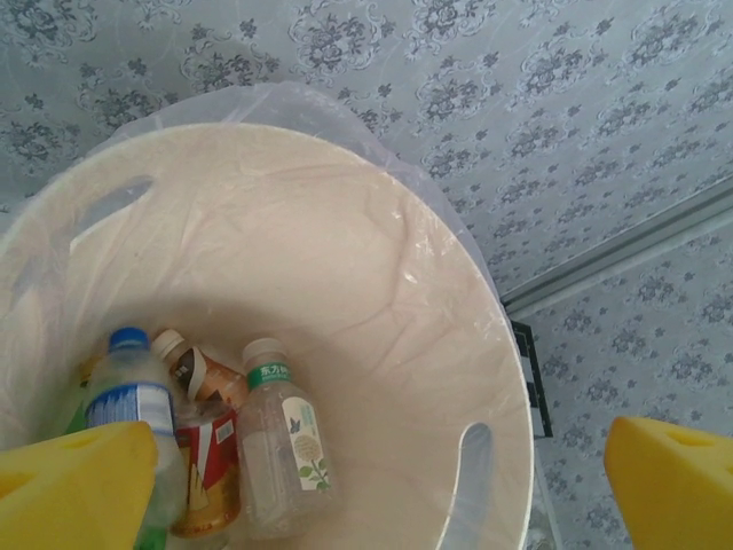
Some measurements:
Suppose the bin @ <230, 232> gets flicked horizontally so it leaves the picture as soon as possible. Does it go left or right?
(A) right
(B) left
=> (B)
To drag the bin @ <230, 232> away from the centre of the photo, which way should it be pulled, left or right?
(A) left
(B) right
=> (A)
